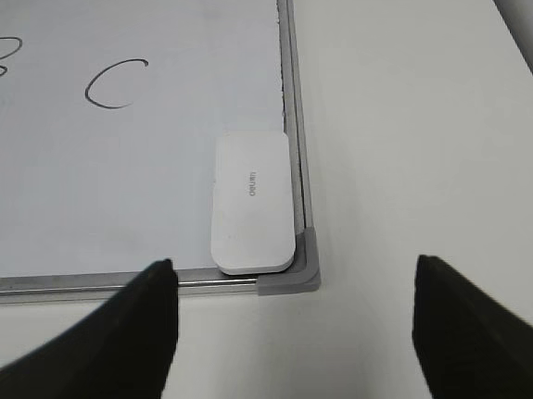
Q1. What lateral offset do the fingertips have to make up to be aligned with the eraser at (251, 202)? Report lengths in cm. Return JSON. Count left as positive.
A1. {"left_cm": 3.1}

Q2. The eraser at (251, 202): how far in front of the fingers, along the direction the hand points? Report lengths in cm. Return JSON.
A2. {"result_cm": 24.3}

